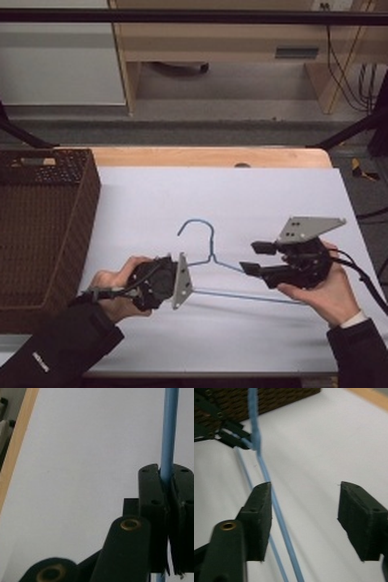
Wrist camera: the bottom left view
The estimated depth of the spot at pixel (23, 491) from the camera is 0.391 m.
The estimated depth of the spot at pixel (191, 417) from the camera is 0.203 m.
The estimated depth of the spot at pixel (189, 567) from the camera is 0.080 m.
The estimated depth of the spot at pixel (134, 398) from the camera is 0.255 m.
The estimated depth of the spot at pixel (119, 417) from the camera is 0.267 m.
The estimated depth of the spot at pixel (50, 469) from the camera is 0.351 m.
